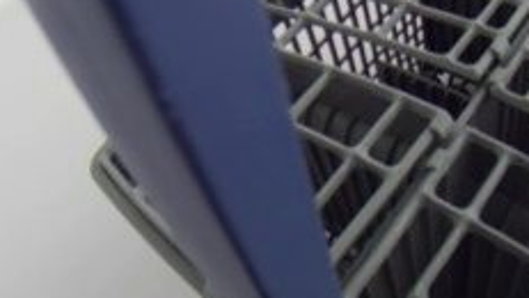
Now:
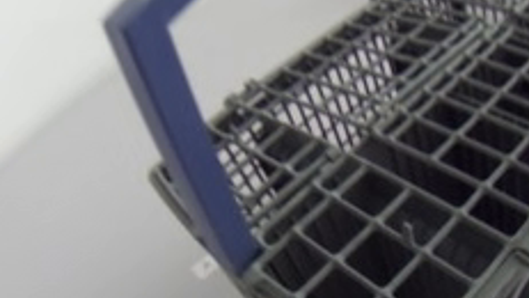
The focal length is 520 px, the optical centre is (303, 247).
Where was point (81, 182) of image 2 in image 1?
[2, 118]
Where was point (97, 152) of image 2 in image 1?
[20, 79]
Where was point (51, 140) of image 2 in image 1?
out of view
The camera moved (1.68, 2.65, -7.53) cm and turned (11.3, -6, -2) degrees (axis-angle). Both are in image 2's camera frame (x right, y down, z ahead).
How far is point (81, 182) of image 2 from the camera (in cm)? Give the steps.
In image 1: (2, 118)
Lens distortion: too large to triangulate
Depth ≈ 46.1 cm
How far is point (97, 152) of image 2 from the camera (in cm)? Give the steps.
In image 1: (20, 79)
Lens distortion: too large to triangulate
Depth ≈ 48.5 cm
